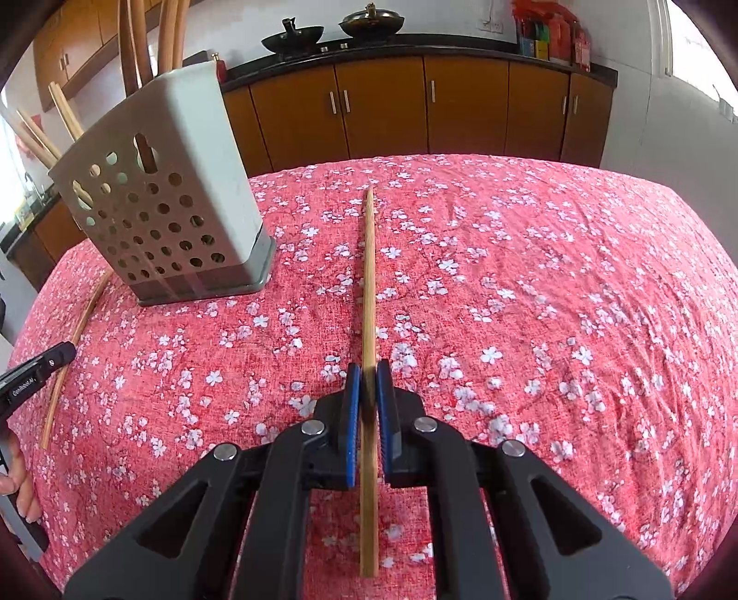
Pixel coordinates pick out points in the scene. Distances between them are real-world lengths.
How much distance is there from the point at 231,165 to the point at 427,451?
6.74 inches

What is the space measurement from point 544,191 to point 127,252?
36.2cm

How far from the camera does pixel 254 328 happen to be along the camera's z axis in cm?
15.8

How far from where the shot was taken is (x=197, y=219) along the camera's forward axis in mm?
137

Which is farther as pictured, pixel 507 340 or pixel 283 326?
pixel 283 326

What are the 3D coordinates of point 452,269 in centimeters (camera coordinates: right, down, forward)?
(5.2, -1.9, 17.3)

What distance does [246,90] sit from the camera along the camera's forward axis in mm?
914

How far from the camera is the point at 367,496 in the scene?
0.301 feet

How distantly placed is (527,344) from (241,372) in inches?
5.99

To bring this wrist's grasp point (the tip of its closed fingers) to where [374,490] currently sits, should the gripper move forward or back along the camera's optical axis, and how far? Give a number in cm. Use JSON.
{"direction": "back", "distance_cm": 3.6}

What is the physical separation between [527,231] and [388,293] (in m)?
0.125

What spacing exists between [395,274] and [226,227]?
104 millimetres

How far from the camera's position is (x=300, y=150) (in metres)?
1.185

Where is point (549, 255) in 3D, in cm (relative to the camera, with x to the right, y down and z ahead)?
(12.8, -3.1, 17.2)

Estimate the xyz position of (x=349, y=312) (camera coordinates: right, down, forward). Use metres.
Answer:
(-0.010, 0.007, 0.159)

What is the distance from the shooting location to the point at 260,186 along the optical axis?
0.284 meters

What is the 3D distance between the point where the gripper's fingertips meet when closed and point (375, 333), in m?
0.024

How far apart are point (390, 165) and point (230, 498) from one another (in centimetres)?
30.1

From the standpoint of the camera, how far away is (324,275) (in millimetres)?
180

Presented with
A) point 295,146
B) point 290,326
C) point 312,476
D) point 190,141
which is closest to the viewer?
point 312,476

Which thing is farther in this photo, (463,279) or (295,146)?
(295,146)

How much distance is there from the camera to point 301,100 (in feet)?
3.268

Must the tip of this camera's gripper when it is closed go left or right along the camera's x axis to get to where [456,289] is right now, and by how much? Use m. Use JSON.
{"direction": "right", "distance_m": 0.050}

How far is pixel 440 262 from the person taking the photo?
17.7 cm

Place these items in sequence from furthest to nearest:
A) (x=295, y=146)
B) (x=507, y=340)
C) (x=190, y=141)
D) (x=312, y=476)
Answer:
(x=295, y=146)
(x=507, y=340)
(x=190, y=141)
(x=312, y=476)

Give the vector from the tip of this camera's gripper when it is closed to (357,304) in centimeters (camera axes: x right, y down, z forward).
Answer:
(-0.7, -3.4, 3.3)

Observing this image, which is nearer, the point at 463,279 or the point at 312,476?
the point at 312,476
